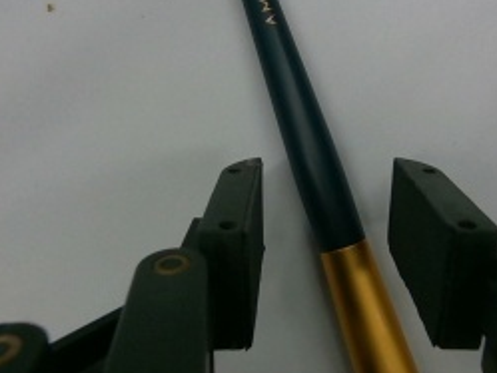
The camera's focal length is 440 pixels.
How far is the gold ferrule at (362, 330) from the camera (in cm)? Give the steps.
True size ~ 1.3 cm
Endpoints: (343, 336), (398, 320)
Apparent size = sqrt((398 - 343)**2 + (336 - 320)**2) = 57 px
Distance = focal length * true size / apparent size = 440 * 1.3 / 57 = 10.0 cm
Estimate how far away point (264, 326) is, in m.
0.12
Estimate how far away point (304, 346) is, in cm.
11.7
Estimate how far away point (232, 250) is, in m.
0.07
